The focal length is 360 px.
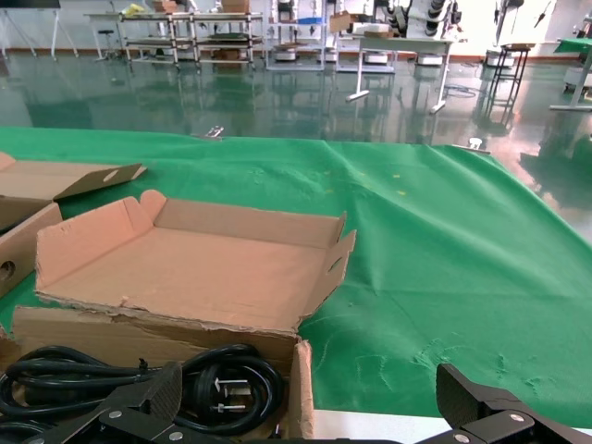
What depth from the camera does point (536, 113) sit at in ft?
10.246

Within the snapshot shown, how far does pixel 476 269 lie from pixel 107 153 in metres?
0.635

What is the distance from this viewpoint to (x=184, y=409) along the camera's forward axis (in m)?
0.236

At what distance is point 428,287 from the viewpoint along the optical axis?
0.357m

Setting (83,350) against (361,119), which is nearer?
(83,350)

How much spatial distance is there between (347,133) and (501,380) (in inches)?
101.65

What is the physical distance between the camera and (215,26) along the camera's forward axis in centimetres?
462.1

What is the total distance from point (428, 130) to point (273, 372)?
9.274 ft

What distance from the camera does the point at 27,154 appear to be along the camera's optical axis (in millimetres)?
655

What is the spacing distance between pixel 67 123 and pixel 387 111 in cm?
269.6

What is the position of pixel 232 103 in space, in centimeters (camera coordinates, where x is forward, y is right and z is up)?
(340.0, -61.4, 113.6)

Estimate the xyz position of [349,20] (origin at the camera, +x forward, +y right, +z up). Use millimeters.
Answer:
(2895, 412, 1635)

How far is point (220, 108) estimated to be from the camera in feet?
10.765

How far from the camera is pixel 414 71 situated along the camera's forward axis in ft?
13.823

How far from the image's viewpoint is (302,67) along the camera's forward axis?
4.423 metres

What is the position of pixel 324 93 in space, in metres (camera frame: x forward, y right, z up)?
(3.584, 0.260, 1.288)

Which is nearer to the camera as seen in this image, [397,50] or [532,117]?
[397,50]

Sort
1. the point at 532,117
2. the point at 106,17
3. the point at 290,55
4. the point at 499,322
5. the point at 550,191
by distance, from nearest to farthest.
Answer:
1. the point at 499,322
2. the point at 550,191
3. the point at 532,117
4. the point at 290,55
5. the point at 106,17

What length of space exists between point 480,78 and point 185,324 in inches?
183.54

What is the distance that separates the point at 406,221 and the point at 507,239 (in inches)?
4.62

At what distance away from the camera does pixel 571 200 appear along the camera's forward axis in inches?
74.61

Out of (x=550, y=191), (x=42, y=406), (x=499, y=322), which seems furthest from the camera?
(x=550, y=191)

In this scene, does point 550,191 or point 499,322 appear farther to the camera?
point 550,191
